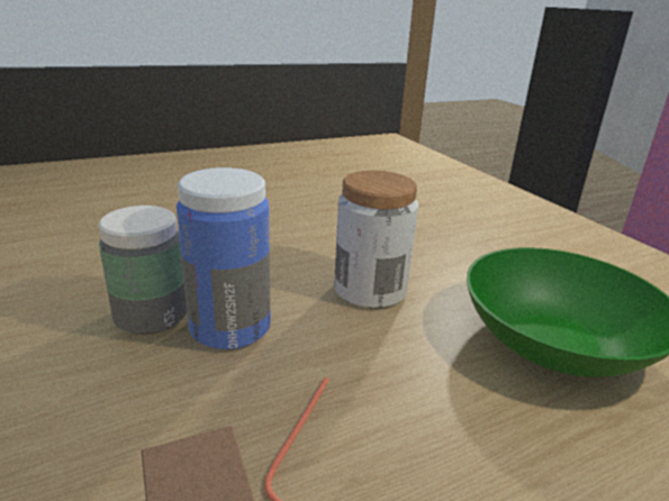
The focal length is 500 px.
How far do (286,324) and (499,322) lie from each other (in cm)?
19.5

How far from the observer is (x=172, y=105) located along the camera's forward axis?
3.020ft

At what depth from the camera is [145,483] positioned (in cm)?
23.1

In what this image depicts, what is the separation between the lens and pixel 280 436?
1.173 feet

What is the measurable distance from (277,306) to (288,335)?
5.0 cm

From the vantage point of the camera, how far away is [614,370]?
0.378 meters

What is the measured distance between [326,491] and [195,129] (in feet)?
2.593

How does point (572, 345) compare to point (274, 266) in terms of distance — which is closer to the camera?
point (572, 345)

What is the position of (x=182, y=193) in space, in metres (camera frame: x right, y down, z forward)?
(-0.116, -0.043, 0.383)

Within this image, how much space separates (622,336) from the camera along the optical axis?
0.464 meters

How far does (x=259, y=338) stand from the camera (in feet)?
1.462

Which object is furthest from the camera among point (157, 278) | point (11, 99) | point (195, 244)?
point (11, 99)

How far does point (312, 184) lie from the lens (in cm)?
82.8

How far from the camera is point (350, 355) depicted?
44.1 cm

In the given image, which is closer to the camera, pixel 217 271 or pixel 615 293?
pixel 217 271

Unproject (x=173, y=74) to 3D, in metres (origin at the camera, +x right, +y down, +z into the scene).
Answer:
(-0.290, -0.317, 0.899)

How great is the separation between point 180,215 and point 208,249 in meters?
0.035

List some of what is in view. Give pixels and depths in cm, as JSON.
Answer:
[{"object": "jar", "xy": [225, 256], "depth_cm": 39.2}, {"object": "bowl", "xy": [575, 311], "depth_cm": 50.5}]
